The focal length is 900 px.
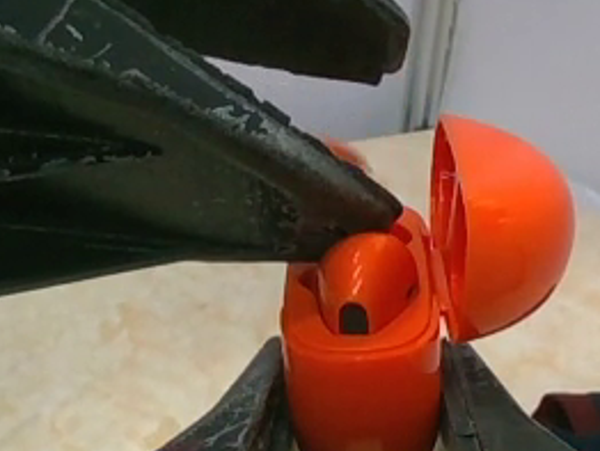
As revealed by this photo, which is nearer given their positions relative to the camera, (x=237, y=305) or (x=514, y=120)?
(x=237, y=305)

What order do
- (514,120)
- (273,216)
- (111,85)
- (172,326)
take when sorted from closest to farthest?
(111,85)
(273,216)
(172,326)
(514,120)

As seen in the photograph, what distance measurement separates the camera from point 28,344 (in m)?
0.575

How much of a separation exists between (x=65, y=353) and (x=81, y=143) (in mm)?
489

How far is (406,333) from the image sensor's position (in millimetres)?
108

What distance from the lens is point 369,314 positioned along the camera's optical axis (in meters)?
0.110

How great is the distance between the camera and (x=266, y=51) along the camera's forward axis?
14.3cm

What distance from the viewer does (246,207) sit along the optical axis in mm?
113

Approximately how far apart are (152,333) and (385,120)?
0.483 metres

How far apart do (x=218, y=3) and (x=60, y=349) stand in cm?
47.2

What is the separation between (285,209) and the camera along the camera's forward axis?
11.3cm

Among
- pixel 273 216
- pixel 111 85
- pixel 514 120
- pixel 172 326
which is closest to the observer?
pixel 111 85

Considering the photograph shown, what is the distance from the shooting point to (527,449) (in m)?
0.095

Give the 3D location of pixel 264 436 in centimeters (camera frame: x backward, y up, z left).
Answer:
(-10.7, -2.5, 0.4)

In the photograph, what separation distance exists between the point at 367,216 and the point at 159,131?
0.030 metres

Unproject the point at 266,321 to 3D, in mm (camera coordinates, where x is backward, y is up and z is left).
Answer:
(-613, -65, 21)

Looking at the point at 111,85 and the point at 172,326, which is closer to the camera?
the point at 111,85

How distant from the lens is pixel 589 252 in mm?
733

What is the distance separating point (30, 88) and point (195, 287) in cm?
55.6

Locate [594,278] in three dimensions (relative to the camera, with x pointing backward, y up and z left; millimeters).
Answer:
(-698, -42, -236)

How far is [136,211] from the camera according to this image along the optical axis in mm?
117

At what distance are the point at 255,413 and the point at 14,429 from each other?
0.433 meters
